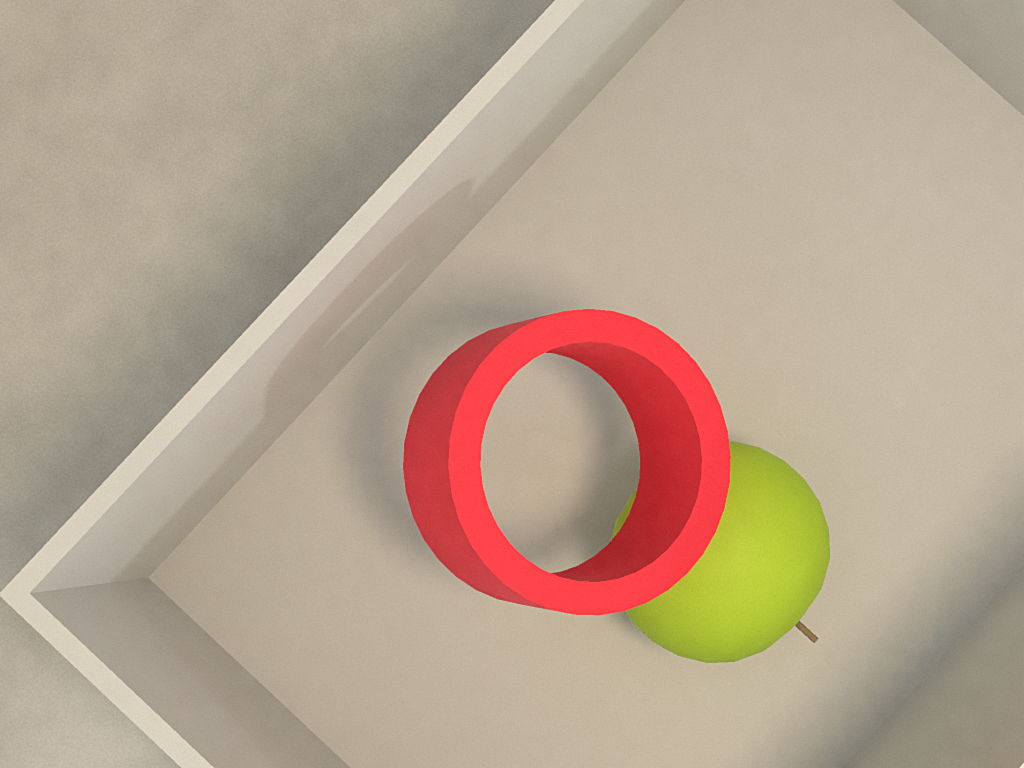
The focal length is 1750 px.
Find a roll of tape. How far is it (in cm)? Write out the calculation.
Pixel: (667, 450)
Edge pixels: (403, 462), (730, 462)
Size in pixels = 730 - 403 = 327 px
Physical size ≈ 10.7 cm
Distance from the camera = focal length * physical size / size in pixels = 1750 * 10.7 / 327 = 57.3 cm
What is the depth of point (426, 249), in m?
0.637
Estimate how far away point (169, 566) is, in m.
0.681
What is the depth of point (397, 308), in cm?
68.7
